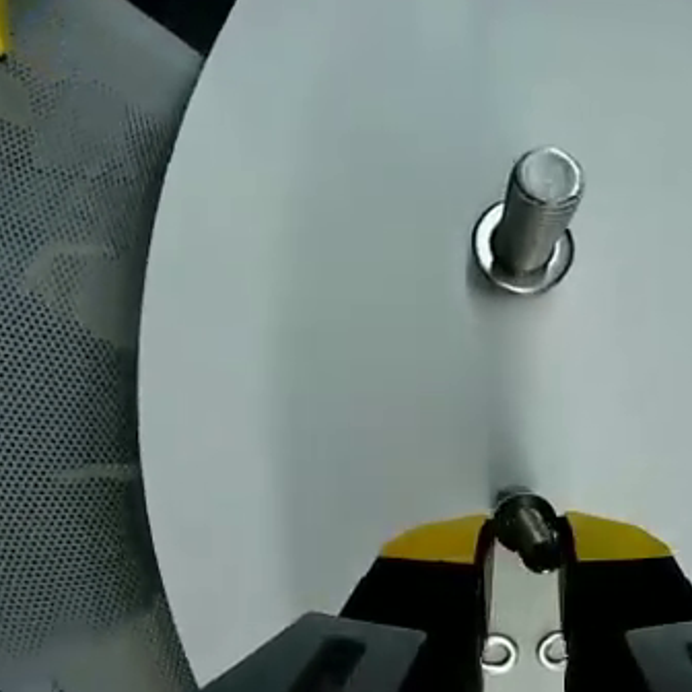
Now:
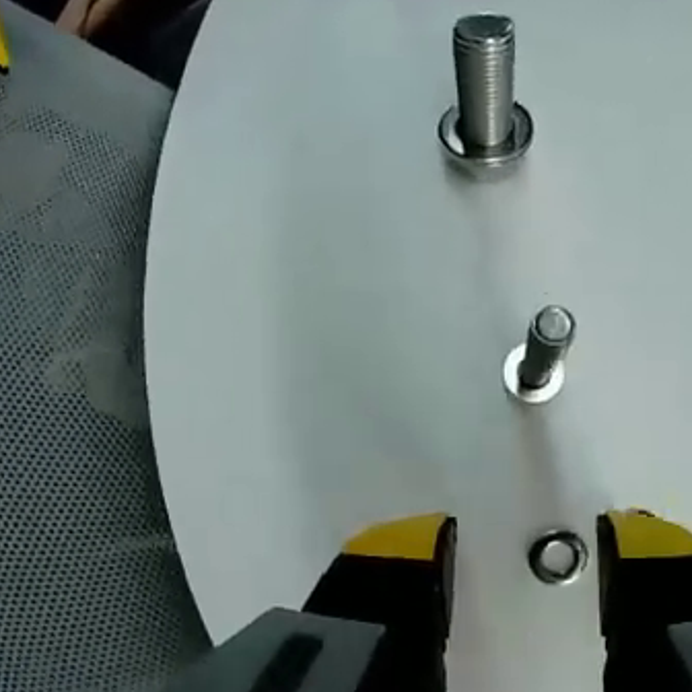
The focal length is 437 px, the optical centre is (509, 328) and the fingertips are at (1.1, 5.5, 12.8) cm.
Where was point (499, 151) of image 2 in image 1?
[530, 279]
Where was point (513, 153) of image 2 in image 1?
[545, 284]
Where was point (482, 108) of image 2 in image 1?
[525, 244]
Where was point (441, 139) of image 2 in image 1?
[472, 241]
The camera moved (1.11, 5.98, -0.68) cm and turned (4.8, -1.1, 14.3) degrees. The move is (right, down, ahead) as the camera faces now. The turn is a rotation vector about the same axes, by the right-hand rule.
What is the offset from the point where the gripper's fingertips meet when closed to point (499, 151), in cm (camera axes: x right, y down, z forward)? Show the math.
Match in image 1: (530, 279)
Lens distortion: small
Corrected for the turn = (530, 279) rotated by (-4.8, 1.1, -14.3) degrees = (530, 311)
Shift in y = 311 - 151 = 160 px
Pixels from centre = 311 - 328 = -17 px
Depth = (focal length * move down - pixels from centre * move ahead) / shift = (437 * 5.98 - (-17) * (-0.68)) / 160 = (2613.26 - 11.56) / 160 = 2601.7 / 160 = 16.3 cm
Right of the camera: about -0.4 cm
Down from the camera: about -7.0 cm
From the fingertips = (right, down, depth) - fingertips = (-0.4, -7.0, 16.3) - (1.1, 5.5, 12.8) = (-1.5, -12.5, 3.5) cm
If I closed now, would that point be between the fingertips? no
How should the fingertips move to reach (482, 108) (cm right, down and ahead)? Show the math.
Match in image 1: (525, 244)
Lens distortion: too large to triangulate
Depth by eye: about 13.5 cm
Right of the camera: about -0.9 cm
Down from the camera: about -7.5 cm
From the fingertips = (right, down, depth) - fingertips = (-0.9, -7.5, 13.5) - (1.1, 5.5, 12.8) = (-2.0, -13.0, 0.7) cm
If I closed now, would that point be between the fingertips? no
